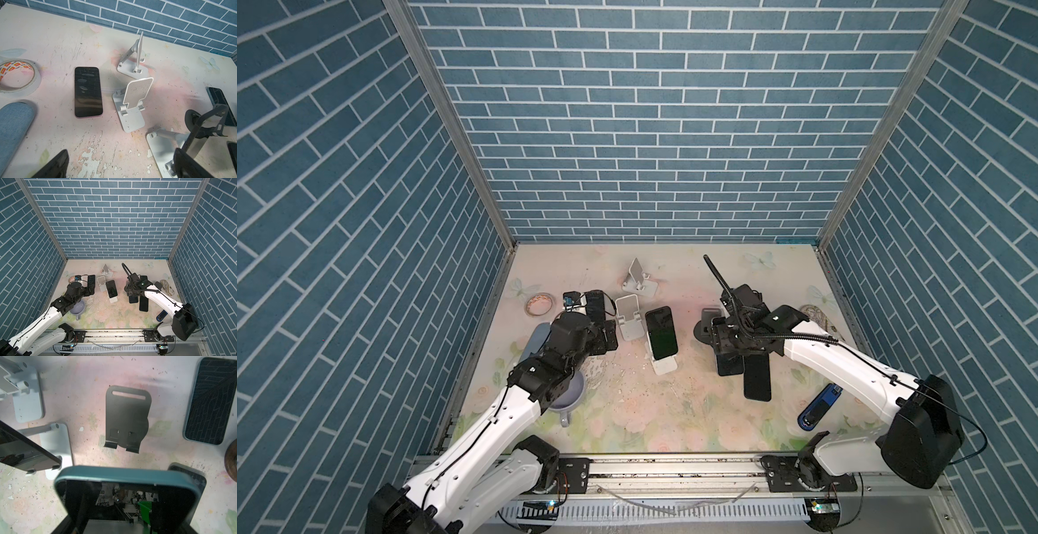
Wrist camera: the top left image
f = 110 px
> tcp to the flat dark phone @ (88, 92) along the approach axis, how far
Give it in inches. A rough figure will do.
8in.
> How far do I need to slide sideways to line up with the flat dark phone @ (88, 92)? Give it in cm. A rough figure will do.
9cm to the left.
